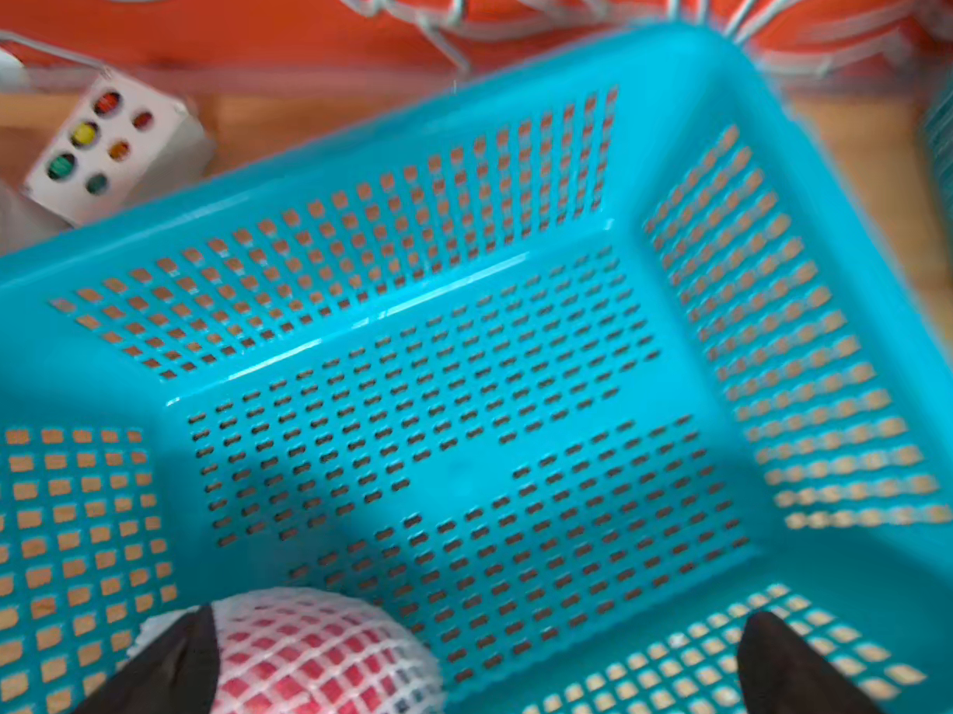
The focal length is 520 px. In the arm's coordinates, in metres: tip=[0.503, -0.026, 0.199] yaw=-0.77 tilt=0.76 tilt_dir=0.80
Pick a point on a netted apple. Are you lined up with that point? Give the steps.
Netted apple: pixel (323, 698)
Where the gripper would land, going straight down: (483, 554)
Error right in the picture ≈ -0.056 m
Error up in the picture ≈ -0.038 m
Picture right, in the arm's axes = (cos(yaw), sin(yaw)) = (cos(-0.77), sin(-0.77)) = (0.718, -0.696)
Picture up, in the arm's axes = (-sin(yaw), cos(yaw)) = (0.696, 0.718)
Move = error right × picture right + error up × picture up = -0.056 × (0.718, -0.696) + (-0.038) × (0.696, 0.718) = (-0.067, 0.012) m
New position = tip + move = (0.503, -0.026) + (-0.067, 0.012) = (0.436, -0.014) m
Length of the move = √((-0.067)² + 0.012²) = 0.068 m
Lined up (within 0.02 m)? 0.068 ≥ 0.02, so no
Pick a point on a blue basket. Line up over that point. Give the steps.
Blue basket: pixel (293, 189)
Where the gripper would land, going straight down: (483, 554)
Error right in the picture ≈ -0.074 m
Error up in the picture ≈ 0.135 m
Picture right, in the arm's axes = (cos(yaw), sin(yaw)) = (cos(-0.77), sin(-0.77)) = (0.718, -0.696)
Picture up, in the arm's axes = (-sin(yaw), cos(yaw)) = (0.696, 0.718)
Move = error right × picture right + error up × picture up = -0.074 × (0.718, -0.696) + 0.135 × (0.696, 0.718) = (0.041, 0.148) m
New position = tip + move = (0.503, -0.026) + (0.041, 0.148) = (0.544, 0.122) m
Length of the move = √(0.041² + 0.148²) = 0.154 m
Lined up already (within 0.02 m)? 0.154 ≥ 0.02, so no
